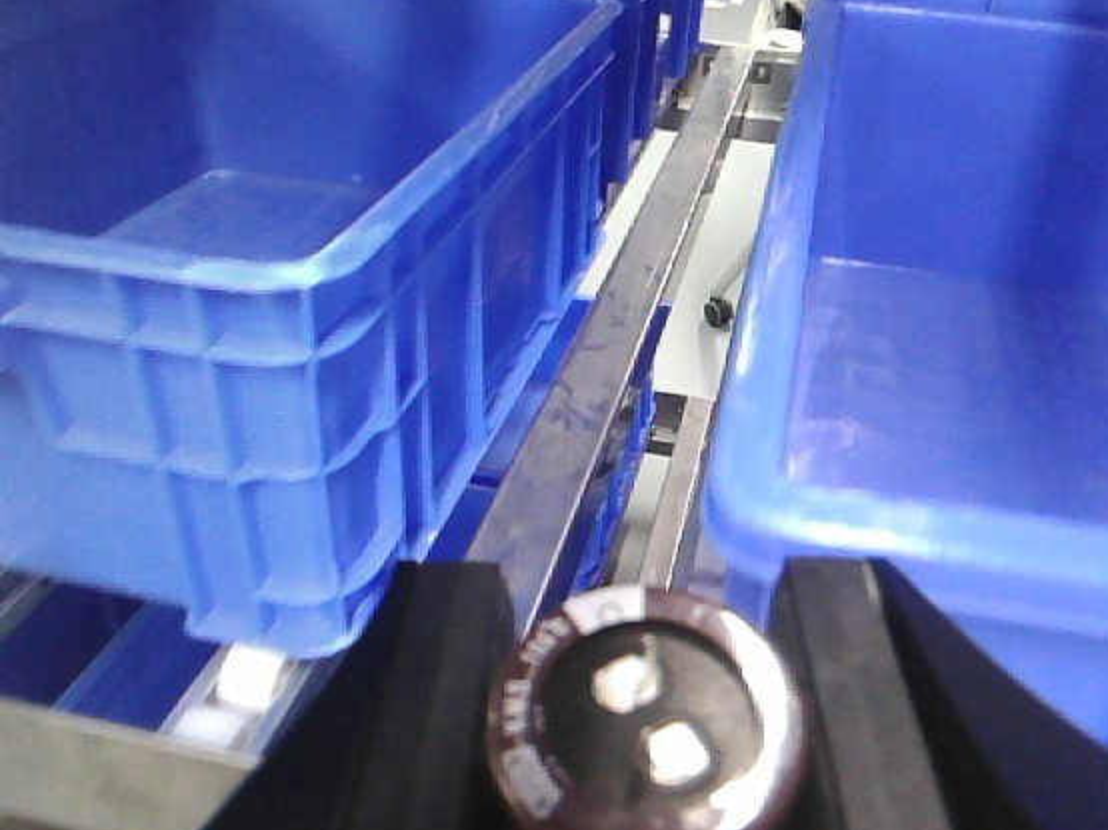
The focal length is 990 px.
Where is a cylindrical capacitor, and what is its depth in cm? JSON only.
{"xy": [647, 721], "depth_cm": 8.8}
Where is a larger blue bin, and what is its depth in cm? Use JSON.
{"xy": [1003, 385], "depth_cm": 54.5}
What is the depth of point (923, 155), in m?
0.60
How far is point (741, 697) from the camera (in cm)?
8.8
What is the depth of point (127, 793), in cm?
36.3
